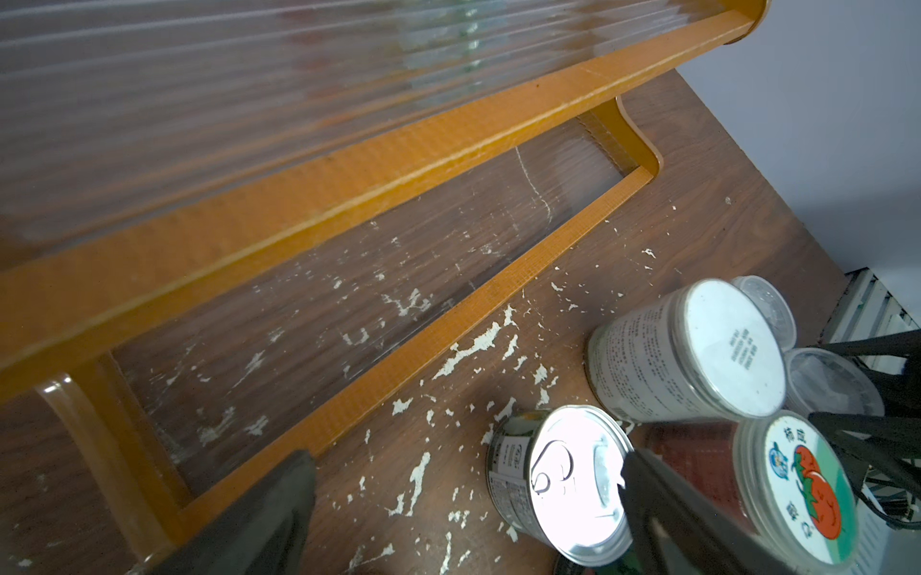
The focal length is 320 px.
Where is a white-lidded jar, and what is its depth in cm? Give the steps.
Position in the image: (686, 360)
Edge pixels: (684, 287), (687, 419)
Span in pixels = sqrt((687 - 684)^2 + (419 - 287)^2) = 132 px
True span ≈ 8.3 cm
Depth = focal length * true span / span in pixels = 320 * 8.3 / 132 = 20.1 cm
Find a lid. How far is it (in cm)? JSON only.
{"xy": [756, 286], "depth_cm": 29.8}
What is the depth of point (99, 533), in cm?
15.7
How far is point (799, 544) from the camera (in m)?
0.18
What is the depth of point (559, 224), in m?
0.32
